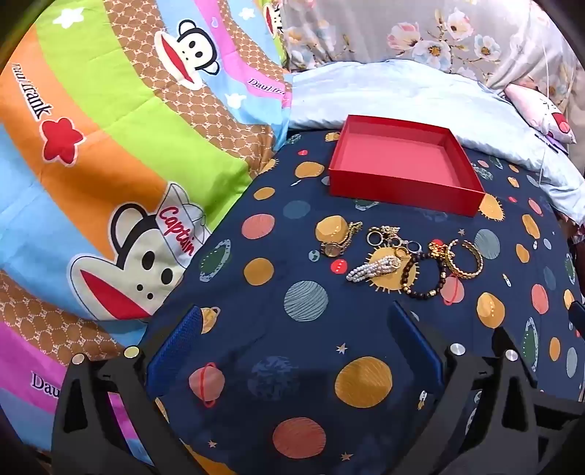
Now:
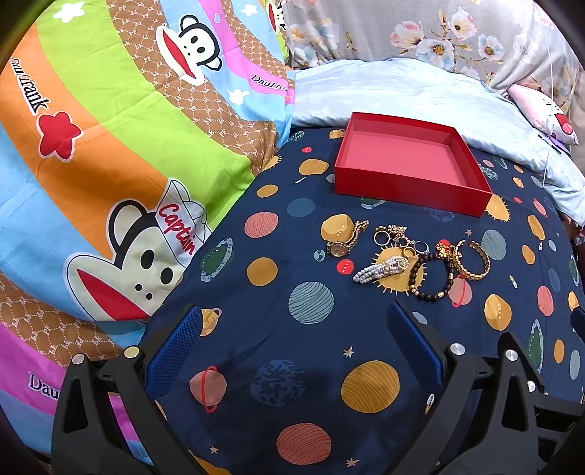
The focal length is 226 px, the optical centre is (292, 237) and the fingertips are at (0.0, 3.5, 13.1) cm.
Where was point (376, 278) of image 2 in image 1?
[368, 277]
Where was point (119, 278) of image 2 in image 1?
[121, 279]
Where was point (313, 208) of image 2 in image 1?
[308, 209]
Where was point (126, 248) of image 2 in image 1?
[128, 249]
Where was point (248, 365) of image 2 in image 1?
[245, 361]
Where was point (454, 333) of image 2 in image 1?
[446, 330]
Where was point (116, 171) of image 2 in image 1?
[117, 175]
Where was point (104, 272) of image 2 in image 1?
[106, 272]
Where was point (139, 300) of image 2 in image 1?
[140, 299]
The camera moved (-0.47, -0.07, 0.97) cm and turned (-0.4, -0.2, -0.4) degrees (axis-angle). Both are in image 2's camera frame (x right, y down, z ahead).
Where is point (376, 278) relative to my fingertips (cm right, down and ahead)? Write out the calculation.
Same point in image 1: (368, 277)
Lens distortion: small
Corrected for the turn = (368, 277) rotated by (0.4, 0.2, 0.4) degrees = (369, 276)
Disparity in x = 369 − 376 = -7 px, too small to triangulate
Depth ≈ 23.5 cm
Right of the camera ≈ 9.2 cm
Down from the camera ≈ 4.5 cm
From the fingertips = (right, down, depth) − fingertips = (9.2, 4.5, 23.5) − (0.0, 3.5, 13.1) = (9.2, 1.0, 10.4) cm
Is that point where the fingertips would close? no
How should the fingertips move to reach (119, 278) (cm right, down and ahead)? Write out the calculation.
Same point in image 1: (121, 279)
Lens distortion: too large to triangulate
Depth ≈ 21.1 cm
Right of the camera ≈ -21.1 cm
Down from the camera ≈ 5.0 cm
From the fingertips = (right, down, depth) − fingertips = (-21.1, 5.0, 21.1) − (0.0, 3.5, 13.1) = (-21.1, 1.5, 8.0) cm
Is that point where the fingertips would close? no
